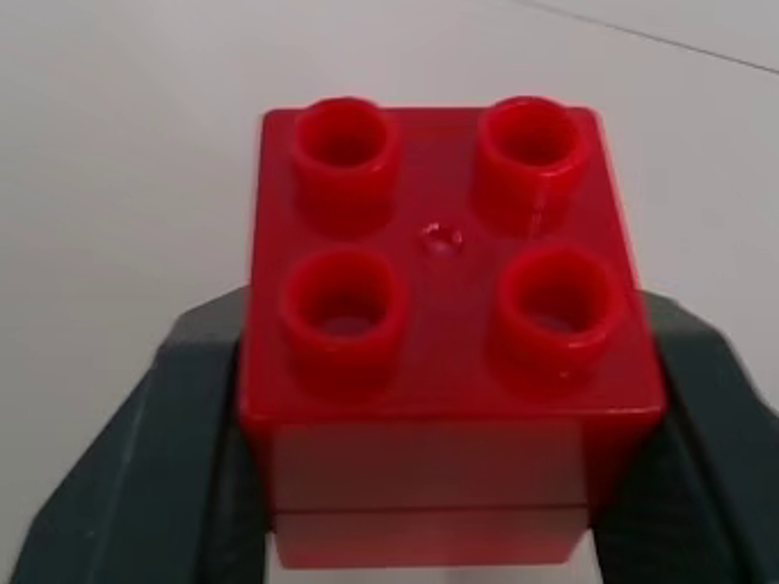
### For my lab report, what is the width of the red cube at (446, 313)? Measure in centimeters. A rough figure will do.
3 cm

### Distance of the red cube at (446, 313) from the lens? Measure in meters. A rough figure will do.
0.07 m

